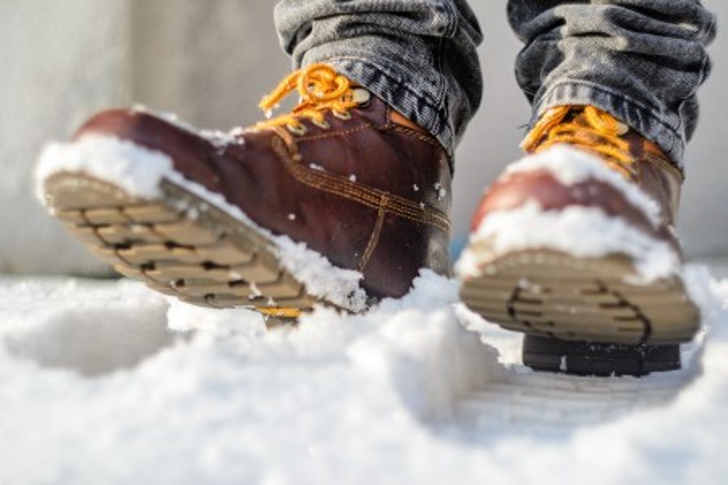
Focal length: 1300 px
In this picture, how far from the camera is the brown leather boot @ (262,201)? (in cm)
Approximately 86.6 centimetres.
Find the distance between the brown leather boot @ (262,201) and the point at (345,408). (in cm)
Roughly 21.2 centimetres in a straight line.
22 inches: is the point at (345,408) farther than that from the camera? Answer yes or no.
yes
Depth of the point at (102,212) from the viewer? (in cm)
Somewhere near 79.8 centimetres.
